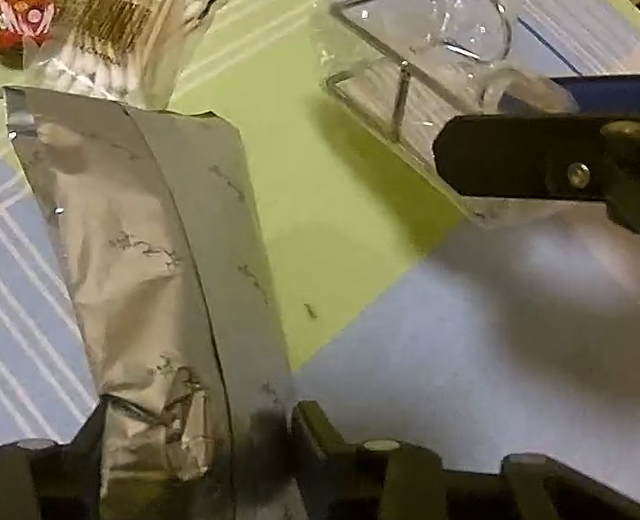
camera proximity pixel 48,390 vs pixel 42,57 ... pixel 48,390
farthest of pixel 375,461 and pixel 410,344 ... pixel 410,344
pixel 563,434 distance from viewpoint ... 0.212 metres
